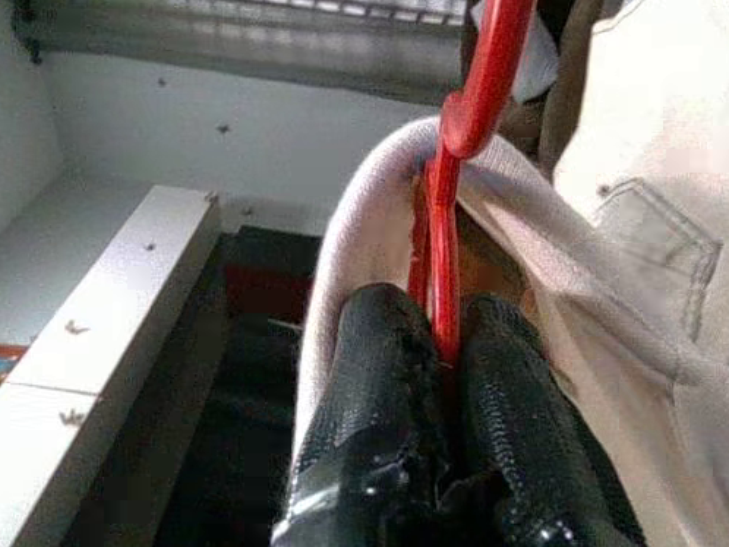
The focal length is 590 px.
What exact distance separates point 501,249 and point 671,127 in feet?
1.007

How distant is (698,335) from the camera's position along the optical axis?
29.7 centimetres

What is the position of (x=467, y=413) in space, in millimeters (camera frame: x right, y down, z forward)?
(12, 16, 69)

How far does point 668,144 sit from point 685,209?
5.7 cm

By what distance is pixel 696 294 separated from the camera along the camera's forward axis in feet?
0.999

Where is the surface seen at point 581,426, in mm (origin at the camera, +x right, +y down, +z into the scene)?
(25, 18, 67)

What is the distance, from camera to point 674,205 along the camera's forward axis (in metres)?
0.335

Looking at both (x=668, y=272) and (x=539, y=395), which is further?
(x=668, y=272)

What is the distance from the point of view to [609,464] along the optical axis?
0.209ft

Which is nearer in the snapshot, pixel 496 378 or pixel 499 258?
pixel 496 378

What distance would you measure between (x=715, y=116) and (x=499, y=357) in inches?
12.98

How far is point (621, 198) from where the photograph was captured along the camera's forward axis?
0.377 metres

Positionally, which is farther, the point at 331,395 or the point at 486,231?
the point at 486,231

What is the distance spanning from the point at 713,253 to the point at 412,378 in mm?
293

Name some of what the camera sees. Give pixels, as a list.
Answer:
- red hanger (480, 107)

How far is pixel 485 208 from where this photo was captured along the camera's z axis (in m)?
0.115

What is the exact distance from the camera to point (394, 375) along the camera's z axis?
6.8cm

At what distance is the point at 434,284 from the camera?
0.083 meters
